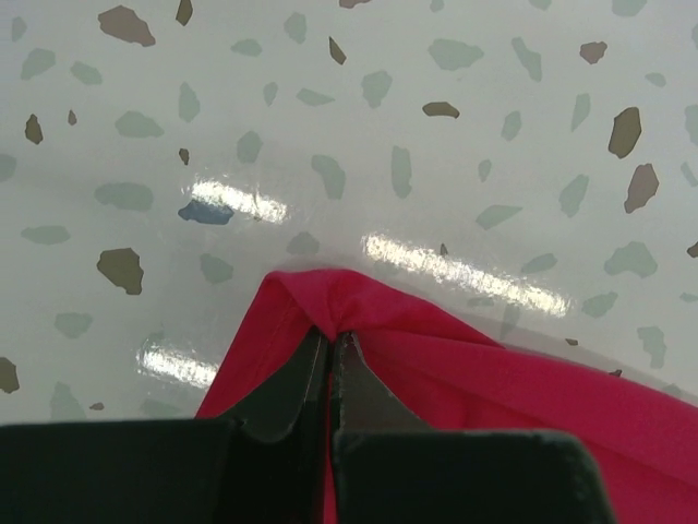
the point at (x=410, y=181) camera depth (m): 0.163
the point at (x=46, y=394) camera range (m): 0.158
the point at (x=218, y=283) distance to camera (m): 0.160
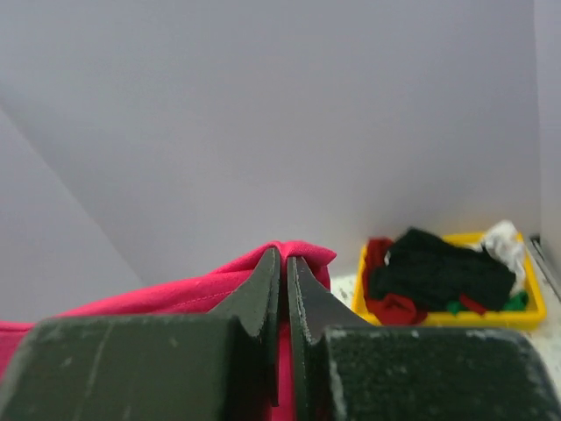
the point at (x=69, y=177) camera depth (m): 0.979
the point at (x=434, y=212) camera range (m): 0.841
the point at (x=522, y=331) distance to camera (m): 0.654
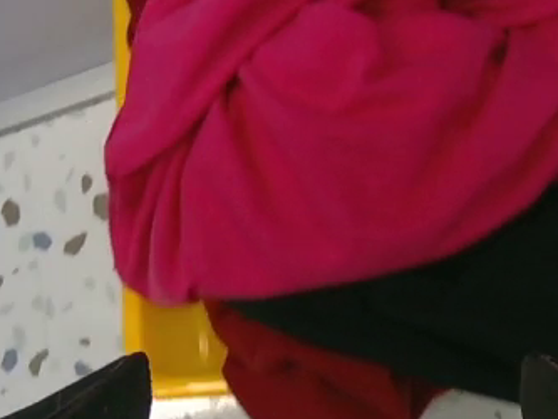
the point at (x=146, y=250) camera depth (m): 0.309
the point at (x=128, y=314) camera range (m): 0.350
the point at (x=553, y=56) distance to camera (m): 0.240
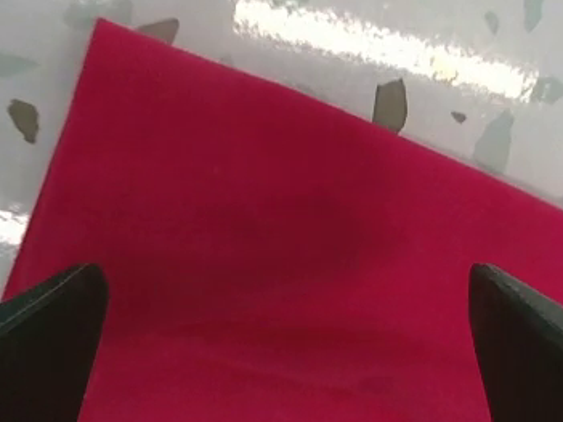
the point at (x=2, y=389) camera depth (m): 0.104
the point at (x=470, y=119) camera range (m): 0.193
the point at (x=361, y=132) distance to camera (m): 0.185
